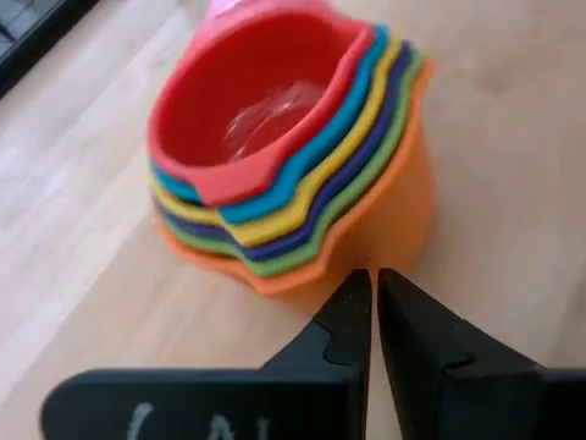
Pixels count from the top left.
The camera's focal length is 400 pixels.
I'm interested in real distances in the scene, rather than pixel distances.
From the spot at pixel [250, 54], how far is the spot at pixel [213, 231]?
I'd say 0.061m.

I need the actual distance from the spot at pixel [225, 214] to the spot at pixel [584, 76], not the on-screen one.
Roughly 0.142m.

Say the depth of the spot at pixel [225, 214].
Somewhere near 0.087m.

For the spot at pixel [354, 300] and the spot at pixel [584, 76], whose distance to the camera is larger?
Probably the spot at pixel [584, 76].

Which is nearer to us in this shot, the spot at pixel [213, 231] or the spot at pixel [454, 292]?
The spot at pixel [213, 231] is closest.

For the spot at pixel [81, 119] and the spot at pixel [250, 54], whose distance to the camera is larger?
The spot at pixel [81, 119] is the farther one.

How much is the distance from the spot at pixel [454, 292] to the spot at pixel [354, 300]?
I get 0.053m.

